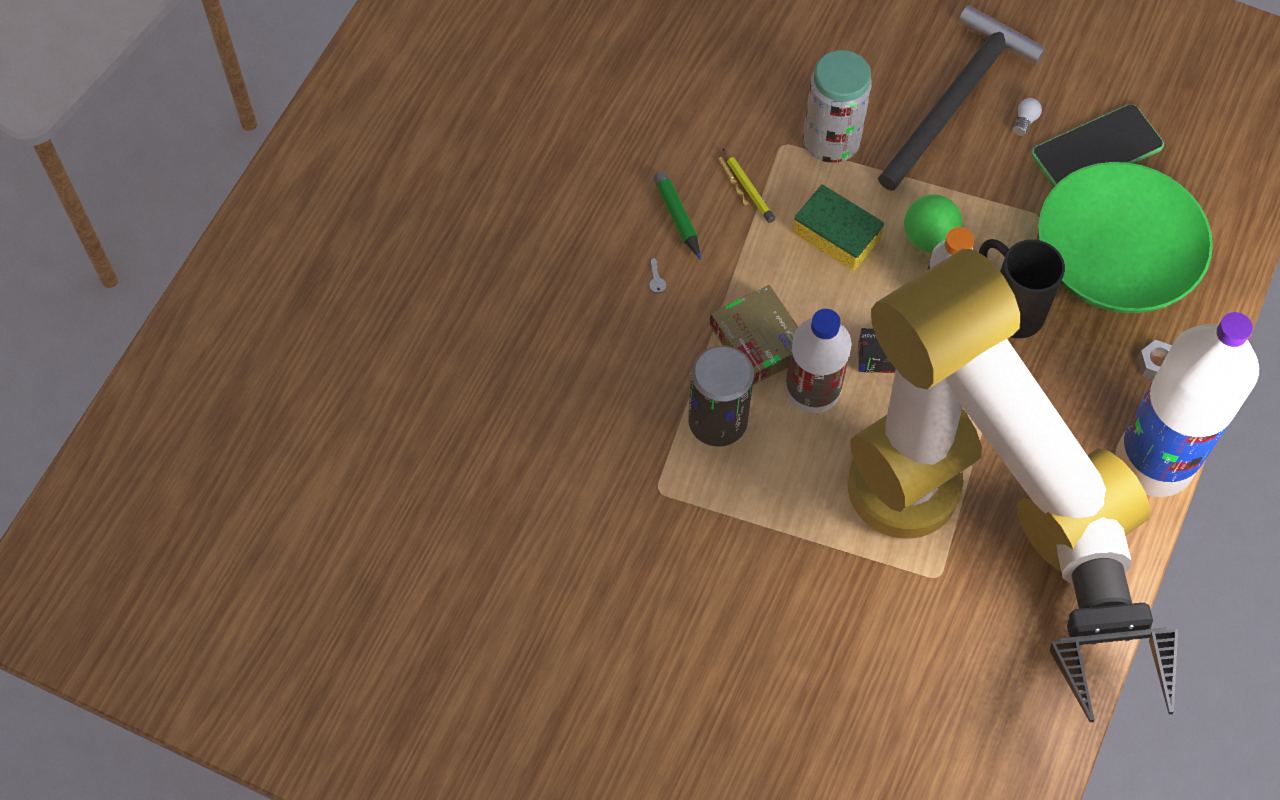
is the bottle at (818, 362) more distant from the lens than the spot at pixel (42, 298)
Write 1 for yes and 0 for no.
0

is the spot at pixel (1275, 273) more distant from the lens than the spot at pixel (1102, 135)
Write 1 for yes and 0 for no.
1

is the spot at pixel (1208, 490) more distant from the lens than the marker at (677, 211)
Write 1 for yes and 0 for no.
1

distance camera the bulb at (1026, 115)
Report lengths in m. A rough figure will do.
2.3 m

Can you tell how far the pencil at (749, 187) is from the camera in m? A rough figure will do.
2.2 m

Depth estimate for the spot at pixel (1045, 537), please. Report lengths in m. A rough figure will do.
2.0 m

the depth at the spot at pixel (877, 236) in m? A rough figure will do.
2.2 m

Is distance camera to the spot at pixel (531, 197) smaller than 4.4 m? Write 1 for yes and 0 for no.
1

